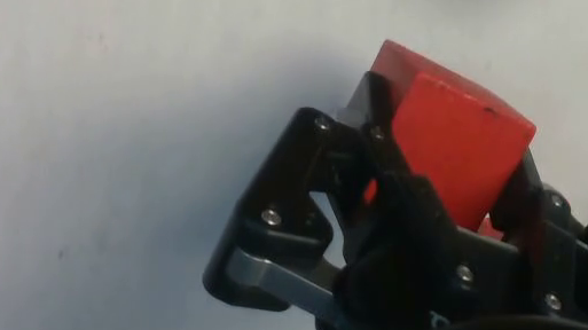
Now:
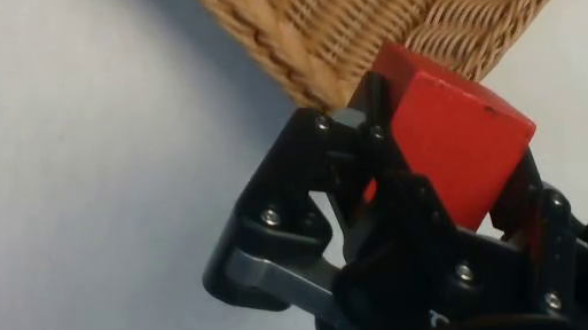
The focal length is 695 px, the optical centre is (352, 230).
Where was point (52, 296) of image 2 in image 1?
[102, 102]
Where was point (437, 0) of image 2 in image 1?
out of view
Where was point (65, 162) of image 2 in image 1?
out of view
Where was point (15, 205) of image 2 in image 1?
out of view
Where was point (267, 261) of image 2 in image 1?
moved
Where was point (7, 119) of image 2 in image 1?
out of view
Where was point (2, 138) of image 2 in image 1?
out of view
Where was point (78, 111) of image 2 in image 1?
out of view
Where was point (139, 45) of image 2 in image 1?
out of view
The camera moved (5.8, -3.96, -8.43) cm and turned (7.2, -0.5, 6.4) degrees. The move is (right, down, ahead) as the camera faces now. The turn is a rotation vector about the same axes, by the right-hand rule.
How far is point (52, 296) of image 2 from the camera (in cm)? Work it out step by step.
Same point in image 1: (102, 102)
Lens distortion: small
Corrected for the turn = (102, 102) rotated by (-7.2, 0.5, -6.4) degrees = (104, 219)
Parallax in y = 219 - 296 = -77 px
Pixels from centre = 219 - 230 = -11 px
Depth = (focal length * move down - pixels from centre * move ahead) / parallax = (695 * (-3.96) - (-11) * (-8.43)) / (-77) = (-2752.2 - 92.73) / (-77) = -2844.93 / (-77) = 36.9 cm
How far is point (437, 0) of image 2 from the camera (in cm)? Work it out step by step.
Same point in image 1: out of view, so can't triangulate
Estimated depth ≈ 40.4 cm
